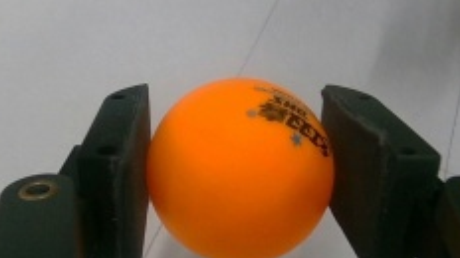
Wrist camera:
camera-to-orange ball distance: 0.081 metres
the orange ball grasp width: 0.039 metres
